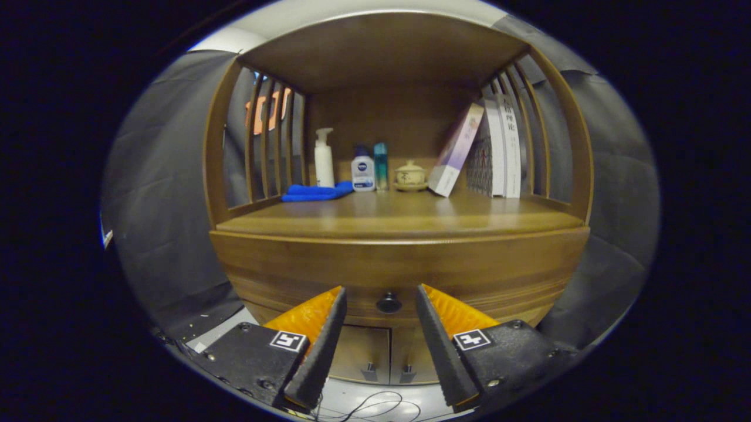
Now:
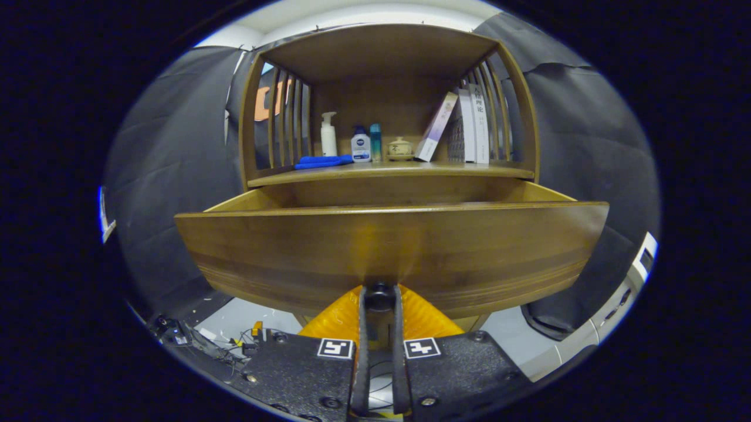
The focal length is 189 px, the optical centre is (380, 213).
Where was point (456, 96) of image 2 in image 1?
[482, 109]
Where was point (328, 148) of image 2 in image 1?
[323, 174]
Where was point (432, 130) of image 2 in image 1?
[453, 155]
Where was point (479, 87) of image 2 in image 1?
[508, 98]
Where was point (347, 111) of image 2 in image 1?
[347, 126]
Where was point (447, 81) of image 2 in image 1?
[465, 89]
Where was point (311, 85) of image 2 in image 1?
[305, 94]
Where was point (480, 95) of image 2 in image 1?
[510, 109]
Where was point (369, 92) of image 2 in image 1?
[373, 104]
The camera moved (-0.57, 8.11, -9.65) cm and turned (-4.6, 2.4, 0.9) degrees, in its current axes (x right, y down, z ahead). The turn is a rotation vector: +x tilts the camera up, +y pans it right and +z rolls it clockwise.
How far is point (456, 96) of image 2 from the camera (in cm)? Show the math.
Match in image 1: (482, 109)
Lens distortion: too large to triangulate
Depth ≈ 36.9 cm
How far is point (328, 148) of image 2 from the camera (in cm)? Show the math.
Match in image 1: (323, 174)
Lens distortion: too large to triangulate
Depth ≈ 52.4 cm
